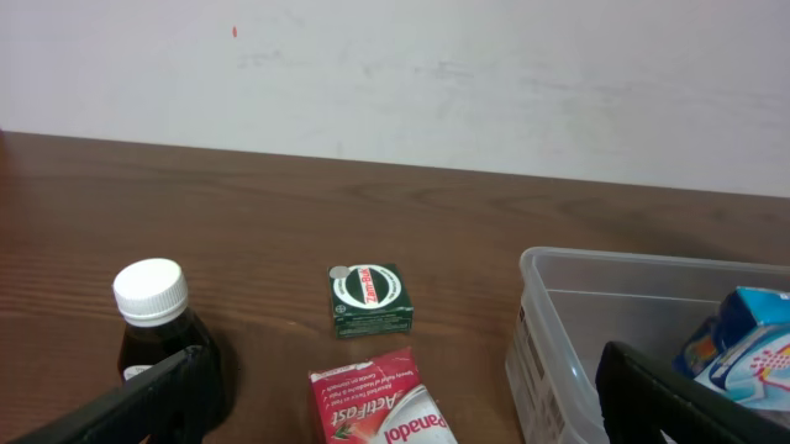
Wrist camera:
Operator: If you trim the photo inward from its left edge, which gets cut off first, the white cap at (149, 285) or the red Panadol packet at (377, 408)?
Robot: The white cap.
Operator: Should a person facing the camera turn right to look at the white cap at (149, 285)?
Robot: Yes.
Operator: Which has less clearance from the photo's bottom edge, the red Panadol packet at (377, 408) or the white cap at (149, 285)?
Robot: The red Panadol packet.
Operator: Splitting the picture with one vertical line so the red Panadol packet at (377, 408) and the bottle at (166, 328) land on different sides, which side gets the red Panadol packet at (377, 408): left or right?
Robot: Right.
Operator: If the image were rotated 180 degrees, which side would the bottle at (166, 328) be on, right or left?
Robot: Right.
